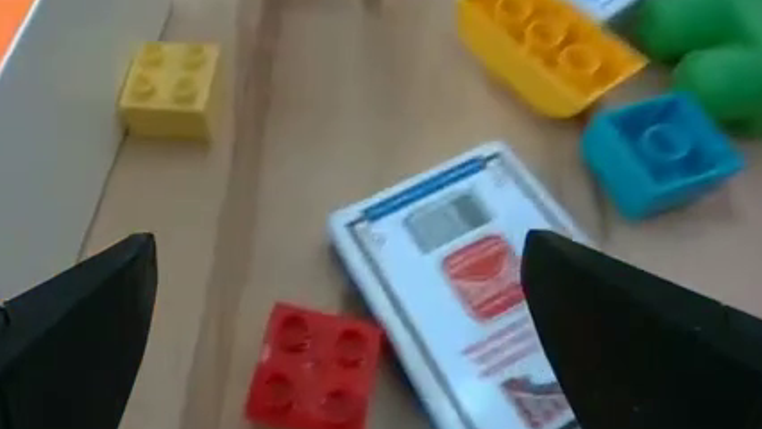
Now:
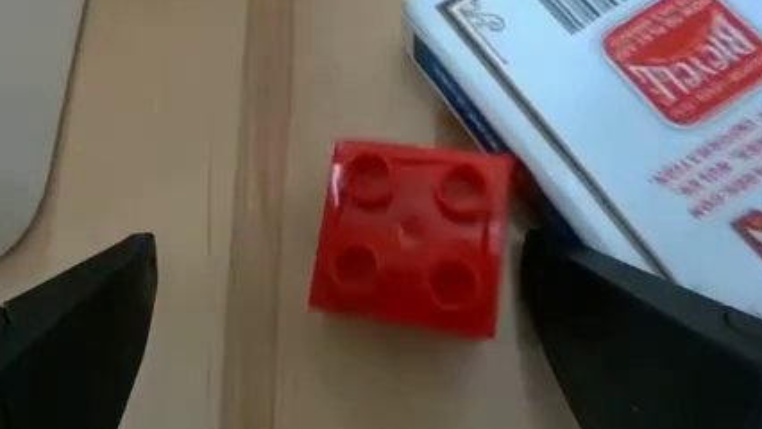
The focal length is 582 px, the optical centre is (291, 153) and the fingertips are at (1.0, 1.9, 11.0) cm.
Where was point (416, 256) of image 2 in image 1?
[317, 386]
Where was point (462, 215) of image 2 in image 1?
[348, 362]
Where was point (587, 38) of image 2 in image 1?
[432, 258]
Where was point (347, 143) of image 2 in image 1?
[282, 305]
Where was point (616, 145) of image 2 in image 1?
[441, 328]
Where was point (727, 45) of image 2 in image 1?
[509, 275]
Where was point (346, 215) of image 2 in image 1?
[275, 353]
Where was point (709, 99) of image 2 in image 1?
[496, 306]
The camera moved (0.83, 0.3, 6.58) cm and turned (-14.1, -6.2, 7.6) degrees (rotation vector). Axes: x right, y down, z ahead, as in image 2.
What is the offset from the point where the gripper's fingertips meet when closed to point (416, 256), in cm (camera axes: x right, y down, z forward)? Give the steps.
Match in image 1: (317, 386)
Lens distortion: small
Without the rotation = (317, 386) rotated by (14.1, 6.2, -7.6) degrees = (397, 225)
Disparity in y = 225 - 256 = -31 px
Pixels from centre = 225 - 153 = 72 px
Depth = (focal length * move down - pixels from centre * move ahead) / disparity = (582 * 0.3 - 72 * 6.58) / (-31) = (174.6 - 473.76) / (-31) = -299.16 / (-31) = 9.7 cm
Right of the camera = (x - centre x) * depth / focal length = (416 - 291) * 9.7 / 582 = 2.1 cm
Down from the camera = (y - centre y) * depth / focal length = (256 - 153) * 9.7 / 582 = 1.7 cm
Offset = (right, down, depth) - fingertips = (2.1, 1.7, 9.7) - (1.0, 1.9, 11.0) = (1.1, -0.2, -1.3) cm
Between the fingers? yes
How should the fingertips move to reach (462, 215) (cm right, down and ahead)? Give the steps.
Match in image 1: (348, 362)
Lens distortion: small
Without the rotation = (348, 362) rotated by (14.1, 6.2, -7.6) degrees = (425, 200)
Disparity in x = 425 - 462 = -37 px
Pixels from centre = 425 - 291 = 134 px
Depth = (focal length * move right - pixels from centre * move ahead) / disparity = (582 * 0.83 - 134 * 6.58) / (-37) = (483.06 - 881.72) / (-37) = -398.66 / (-37) = 10.8 cm
Right of the camera = (x - centre x) * depth / focal length = (462 - 291) * 10.8 / 582 = 3.2 cm
Down from the camera = (y - centre y) * depth / focal length = (215 - 153) * 10.8 / 582 = 1.2 cm
Offset = (right, down, depth) - fingertips = (3.2, 1.2, 10.8) - (1.0, 1.9, 11.0) = (2.2, -0.7, -0.2) cm
Between the fingers? maybe
